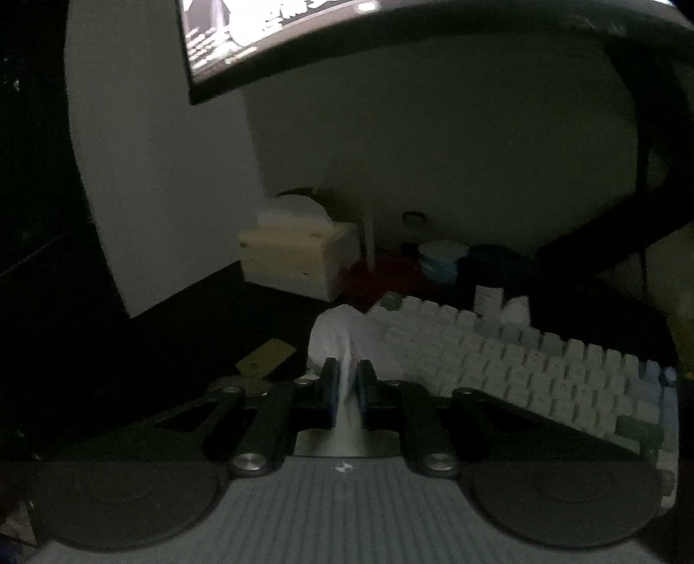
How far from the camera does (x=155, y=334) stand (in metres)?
0.343

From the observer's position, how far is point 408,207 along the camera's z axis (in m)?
0.440

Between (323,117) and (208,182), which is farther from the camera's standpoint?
(208,182)

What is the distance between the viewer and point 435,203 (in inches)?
16.32

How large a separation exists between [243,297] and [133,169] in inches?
29.54

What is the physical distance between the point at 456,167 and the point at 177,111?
2.186 ft

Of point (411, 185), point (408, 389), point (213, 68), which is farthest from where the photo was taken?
point (411, 185)

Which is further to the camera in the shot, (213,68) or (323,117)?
(323,117)

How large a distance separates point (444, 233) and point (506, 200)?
0.101 metres

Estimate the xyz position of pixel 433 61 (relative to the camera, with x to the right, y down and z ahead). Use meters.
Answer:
(0.109, -0.293, 0.316)

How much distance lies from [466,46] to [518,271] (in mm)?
278

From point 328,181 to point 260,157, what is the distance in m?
0.165

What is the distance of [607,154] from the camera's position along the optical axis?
249 mm

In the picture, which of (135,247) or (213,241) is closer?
(213,241)

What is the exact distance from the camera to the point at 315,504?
1.86 inches

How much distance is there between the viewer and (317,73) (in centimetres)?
40.8

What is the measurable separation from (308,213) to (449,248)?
16.8cm

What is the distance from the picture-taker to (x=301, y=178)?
0.523 metres

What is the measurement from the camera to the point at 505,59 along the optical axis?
0.266 metres

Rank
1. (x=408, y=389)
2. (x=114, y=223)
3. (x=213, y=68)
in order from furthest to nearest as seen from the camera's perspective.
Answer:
(x=114, y=223) → (x=213, y=68) → (x=408, y=389)

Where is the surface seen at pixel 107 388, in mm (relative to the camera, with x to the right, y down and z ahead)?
(-253, 98, 263)

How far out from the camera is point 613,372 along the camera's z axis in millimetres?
181

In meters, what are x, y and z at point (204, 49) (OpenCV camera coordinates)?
(-0.119, -0.208, 0.193)
